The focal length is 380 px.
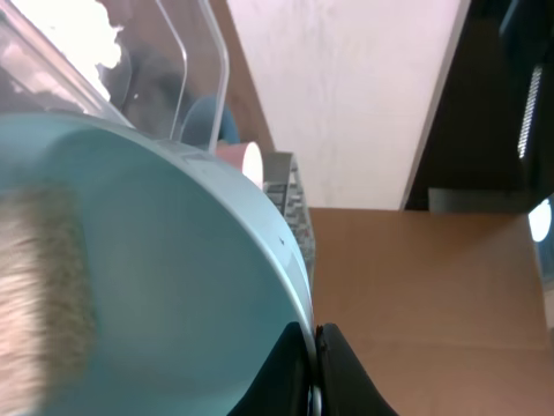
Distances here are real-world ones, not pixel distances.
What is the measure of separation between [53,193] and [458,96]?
113.5 centimetres

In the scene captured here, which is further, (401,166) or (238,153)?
(401,166)

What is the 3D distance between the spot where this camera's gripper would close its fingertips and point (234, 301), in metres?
0.038

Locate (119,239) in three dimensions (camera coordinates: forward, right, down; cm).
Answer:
(13.3, -5.4, 1.1)

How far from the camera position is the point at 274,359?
0.239ft

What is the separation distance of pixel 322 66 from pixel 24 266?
0.645 meters

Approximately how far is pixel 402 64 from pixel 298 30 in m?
0.193

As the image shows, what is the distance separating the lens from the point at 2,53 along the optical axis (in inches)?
8.00

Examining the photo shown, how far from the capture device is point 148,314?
0.140 meters

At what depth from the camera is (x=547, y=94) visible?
1044 millimetres

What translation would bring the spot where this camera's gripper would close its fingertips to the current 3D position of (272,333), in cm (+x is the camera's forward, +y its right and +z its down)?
(2.7, -0.8, 0.7)

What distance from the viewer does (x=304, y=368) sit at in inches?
2.78

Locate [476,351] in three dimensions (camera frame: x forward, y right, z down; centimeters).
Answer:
(98.6, 54.9, 39.7)

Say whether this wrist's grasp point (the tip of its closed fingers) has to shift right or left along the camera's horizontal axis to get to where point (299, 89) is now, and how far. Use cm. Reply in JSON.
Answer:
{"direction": "right", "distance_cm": 3.9}

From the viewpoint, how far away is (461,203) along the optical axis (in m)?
1.282

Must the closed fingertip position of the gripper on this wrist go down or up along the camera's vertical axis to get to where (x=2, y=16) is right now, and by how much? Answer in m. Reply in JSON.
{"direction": "up", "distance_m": 0.129}

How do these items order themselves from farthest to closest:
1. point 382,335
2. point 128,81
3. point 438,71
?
point 382,335 → point 438,71 → point 128,81

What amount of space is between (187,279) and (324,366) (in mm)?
76

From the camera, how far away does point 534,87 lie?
101.9 centimetres

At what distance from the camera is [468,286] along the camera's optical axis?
3.487 feet

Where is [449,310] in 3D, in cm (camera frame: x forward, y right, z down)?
(104.1, 49.8, 29.5)

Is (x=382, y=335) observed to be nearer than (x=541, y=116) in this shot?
Yes

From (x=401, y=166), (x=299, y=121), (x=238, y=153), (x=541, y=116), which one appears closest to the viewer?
(x=238, y=153)

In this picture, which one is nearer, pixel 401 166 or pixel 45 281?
pixel 45 281

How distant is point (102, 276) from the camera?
137mm

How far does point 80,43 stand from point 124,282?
192mm

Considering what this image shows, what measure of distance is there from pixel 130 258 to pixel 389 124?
759mm
